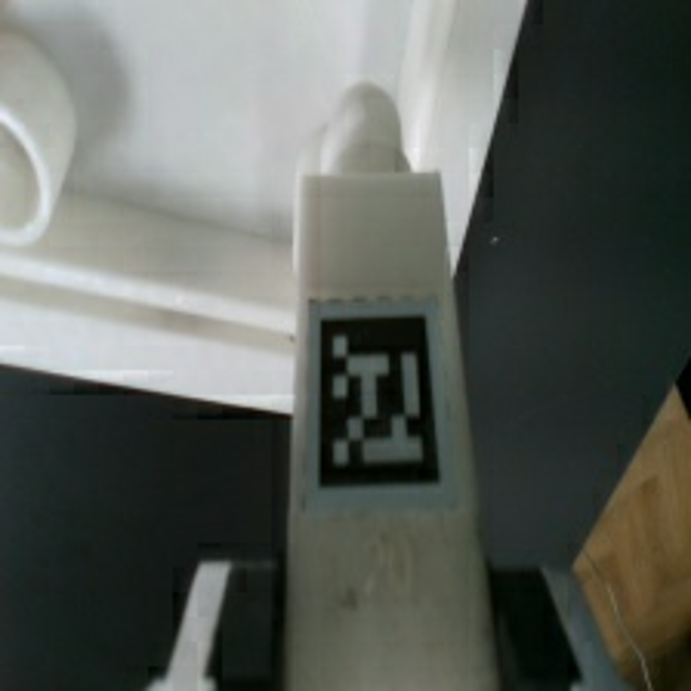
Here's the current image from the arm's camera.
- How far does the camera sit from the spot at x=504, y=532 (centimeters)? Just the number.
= 32.0
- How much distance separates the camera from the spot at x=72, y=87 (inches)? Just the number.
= 7.1
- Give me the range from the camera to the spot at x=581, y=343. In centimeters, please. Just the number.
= 25.5
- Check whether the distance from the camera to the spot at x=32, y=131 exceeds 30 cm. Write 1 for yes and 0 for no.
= 0
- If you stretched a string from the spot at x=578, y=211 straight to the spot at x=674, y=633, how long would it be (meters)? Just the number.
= 2.758
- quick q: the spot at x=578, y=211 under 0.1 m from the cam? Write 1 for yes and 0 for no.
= 0
